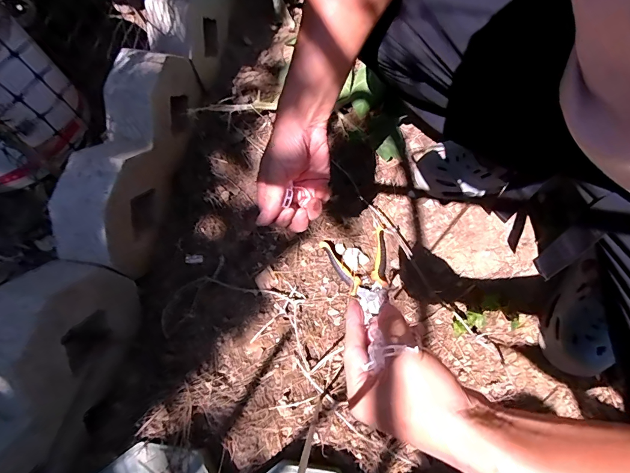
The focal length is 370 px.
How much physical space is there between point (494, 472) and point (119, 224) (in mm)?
575

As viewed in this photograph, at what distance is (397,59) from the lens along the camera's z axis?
0.418 meters

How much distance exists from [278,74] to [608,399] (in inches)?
33.09

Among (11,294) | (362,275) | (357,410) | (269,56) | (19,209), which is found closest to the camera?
(357,410)

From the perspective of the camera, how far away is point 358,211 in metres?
0.667

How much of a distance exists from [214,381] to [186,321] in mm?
112

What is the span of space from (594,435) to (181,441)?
0.507 meters

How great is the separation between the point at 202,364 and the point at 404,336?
0.435 meters

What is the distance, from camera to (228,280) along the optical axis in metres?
0.657

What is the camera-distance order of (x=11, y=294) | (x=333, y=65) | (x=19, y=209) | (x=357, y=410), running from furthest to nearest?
(x=19, y=209)
(x=11, y=294)
(x=333, y=65)
(x=357, y=410)

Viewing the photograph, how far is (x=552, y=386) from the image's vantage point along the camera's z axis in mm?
524

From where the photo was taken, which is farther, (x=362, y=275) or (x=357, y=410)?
(x=362, y=275)

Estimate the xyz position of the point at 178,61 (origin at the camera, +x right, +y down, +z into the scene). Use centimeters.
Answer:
(-22.8, -29.8, 65.7)

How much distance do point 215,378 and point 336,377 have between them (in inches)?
7.34

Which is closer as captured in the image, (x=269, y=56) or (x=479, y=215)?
(x=479, y=215)

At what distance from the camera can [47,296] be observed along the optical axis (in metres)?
0.471

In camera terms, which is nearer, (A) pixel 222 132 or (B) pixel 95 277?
(B) pixel 95 277

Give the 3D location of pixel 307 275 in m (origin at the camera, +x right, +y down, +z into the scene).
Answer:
(-0.010, 0.068, 0.649)

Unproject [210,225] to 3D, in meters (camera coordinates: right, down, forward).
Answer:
(-0.187, -0.020, 0.700)

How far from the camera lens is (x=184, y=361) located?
611 millimetres

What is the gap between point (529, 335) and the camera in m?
0.553

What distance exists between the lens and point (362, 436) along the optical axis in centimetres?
54.0

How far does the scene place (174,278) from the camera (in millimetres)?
663
